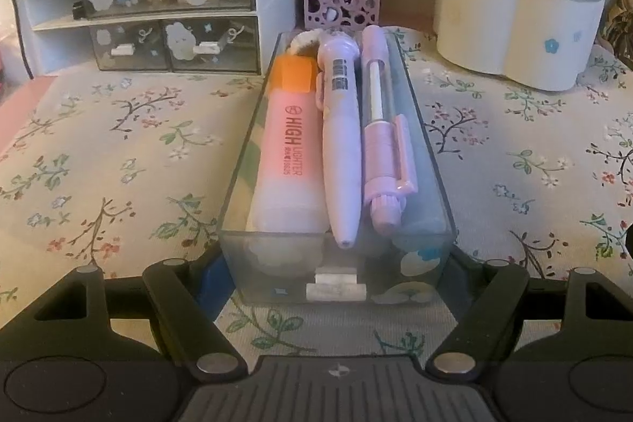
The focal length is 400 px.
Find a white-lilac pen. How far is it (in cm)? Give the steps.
Location: (340, 123)
Endpoints: (322, 140), (360, 139)
Apparent size = sqrt((360 - 322)**2 + (140 - 139)**2) = 38 px
Real size ~ 1.2 cm
Depth = focal length * real size / apparent size = 400 * 1.2 / 38 = 12.6 cm
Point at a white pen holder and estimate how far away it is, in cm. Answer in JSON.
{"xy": [511, 26], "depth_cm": 25.4}
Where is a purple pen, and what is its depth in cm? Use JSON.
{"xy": [385, 145], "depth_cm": 12.8}
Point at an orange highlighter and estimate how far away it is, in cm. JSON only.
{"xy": [286, 139], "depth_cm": 14.2}
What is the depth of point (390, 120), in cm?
14.1
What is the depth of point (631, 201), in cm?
18.1
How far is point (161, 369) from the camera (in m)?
0.055
